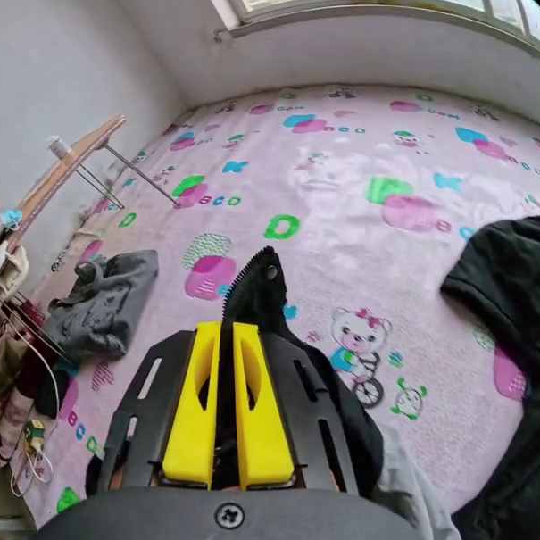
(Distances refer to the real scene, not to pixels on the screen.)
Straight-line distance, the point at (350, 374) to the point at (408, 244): 31.3 centimeters.
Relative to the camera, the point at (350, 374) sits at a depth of 39.5 centimeters.
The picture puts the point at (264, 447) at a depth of 5.6 centimeters.
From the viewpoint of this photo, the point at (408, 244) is 52.1 centimeters away.
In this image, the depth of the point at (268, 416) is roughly 6.6 centimeters.
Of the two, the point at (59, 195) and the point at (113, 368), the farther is the point at (59, 195).
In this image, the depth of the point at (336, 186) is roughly 68.7 centimeters.
